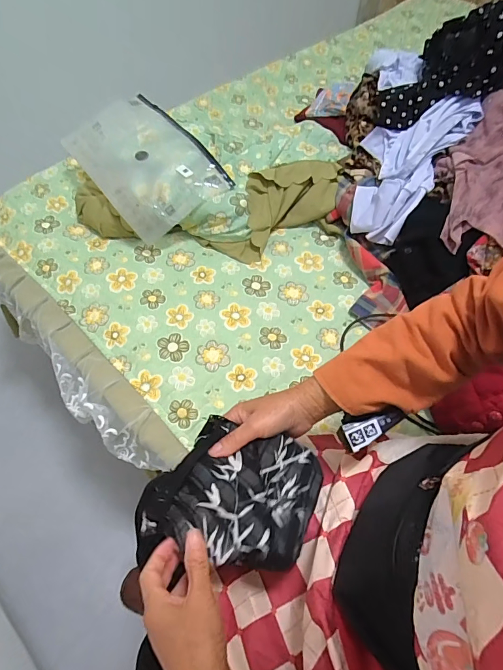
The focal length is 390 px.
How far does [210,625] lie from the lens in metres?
0.303

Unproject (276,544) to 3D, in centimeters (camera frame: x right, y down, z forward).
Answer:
(2.4, 19.6, 36.5)

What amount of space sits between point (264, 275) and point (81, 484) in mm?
677

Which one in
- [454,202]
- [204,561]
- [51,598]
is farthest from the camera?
[51,598]

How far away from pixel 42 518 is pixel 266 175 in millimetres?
906

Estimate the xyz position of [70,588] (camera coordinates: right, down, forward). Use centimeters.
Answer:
(-38.4, 53.8, 82.8)

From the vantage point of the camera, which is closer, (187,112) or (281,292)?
(281,292)

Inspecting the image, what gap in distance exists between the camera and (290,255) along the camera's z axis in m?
0.789

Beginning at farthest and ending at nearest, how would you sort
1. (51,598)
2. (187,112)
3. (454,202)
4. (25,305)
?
(187,112), (51,598), (25,305), (454,202)

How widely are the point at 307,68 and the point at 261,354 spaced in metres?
1.075

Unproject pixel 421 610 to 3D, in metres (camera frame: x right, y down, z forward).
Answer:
(0.112, 0.181, 0.257)

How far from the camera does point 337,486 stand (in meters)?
0.432

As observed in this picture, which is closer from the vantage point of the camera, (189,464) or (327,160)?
(189,464)

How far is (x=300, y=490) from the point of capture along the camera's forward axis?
39.1 centimetres

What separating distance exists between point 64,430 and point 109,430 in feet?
1.554

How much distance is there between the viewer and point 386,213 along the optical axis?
2.330ft

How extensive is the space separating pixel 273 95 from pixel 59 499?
122.6cm

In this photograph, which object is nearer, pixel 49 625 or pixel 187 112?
pixel 49 625

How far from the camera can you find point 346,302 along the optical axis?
2.362 ft

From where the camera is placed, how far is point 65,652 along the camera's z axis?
0.765m

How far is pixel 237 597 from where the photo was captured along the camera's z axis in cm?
41.8

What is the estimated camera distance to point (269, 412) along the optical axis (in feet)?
1.357

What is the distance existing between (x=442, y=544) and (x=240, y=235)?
639 mm
